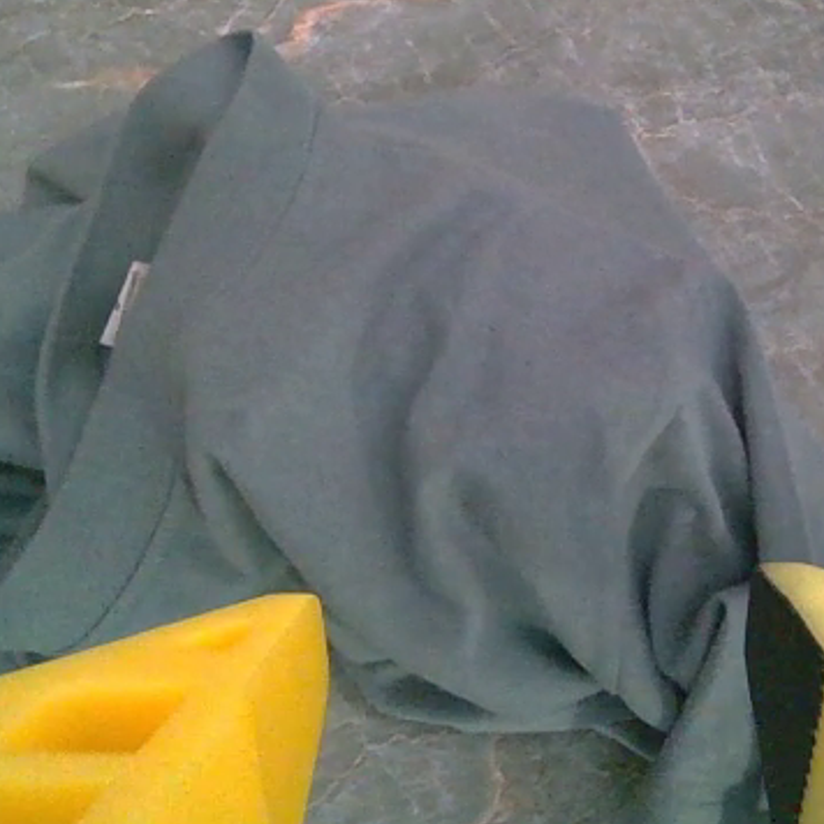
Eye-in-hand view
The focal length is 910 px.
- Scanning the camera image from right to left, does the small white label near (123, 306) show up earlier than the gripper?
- no
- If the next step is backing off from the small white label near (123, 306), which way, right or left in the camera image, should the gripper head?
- right
